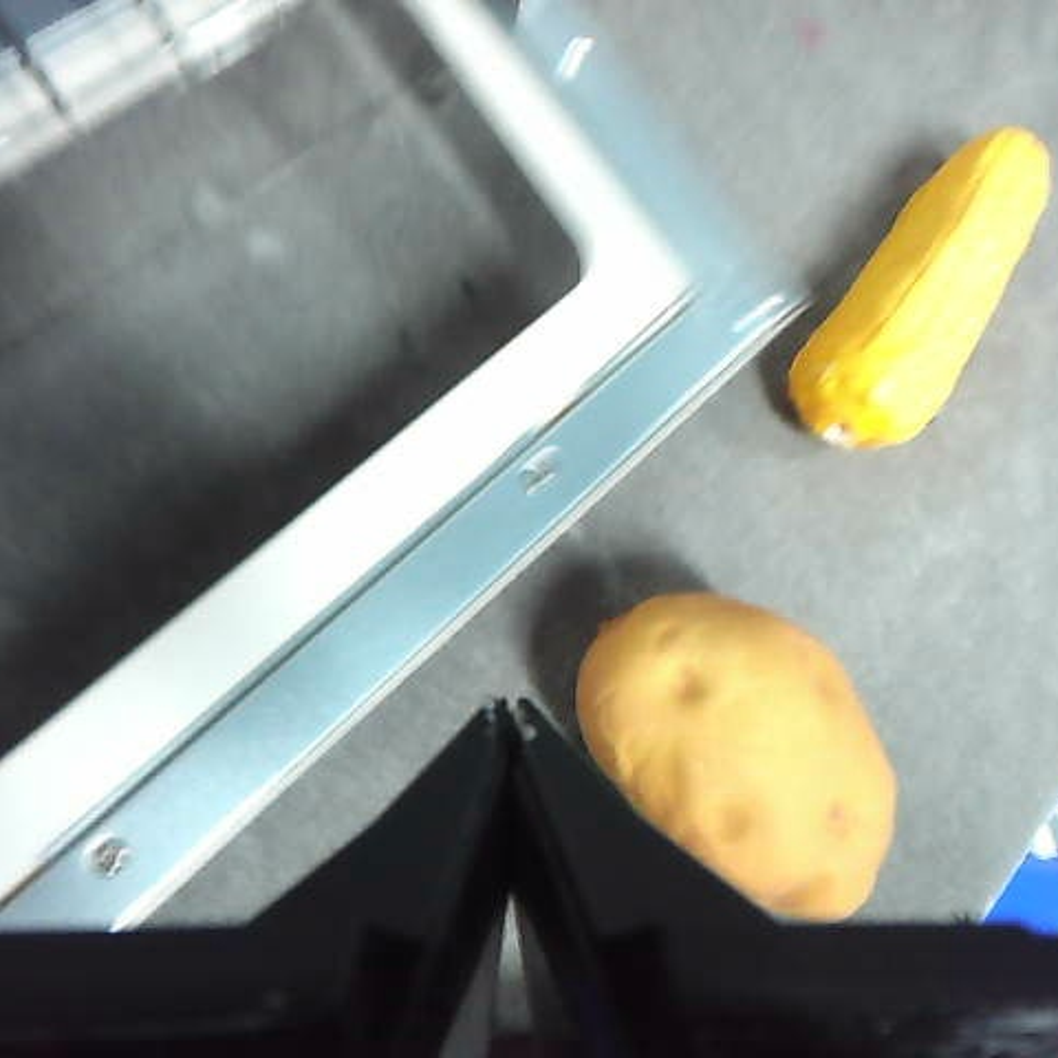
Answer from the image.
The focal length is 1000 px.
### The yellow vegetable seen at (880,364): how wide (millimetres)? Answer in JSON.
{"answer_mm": 40}

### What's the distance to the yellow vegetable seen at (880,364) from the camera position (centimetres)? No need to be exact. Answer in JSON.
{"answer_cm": 29}

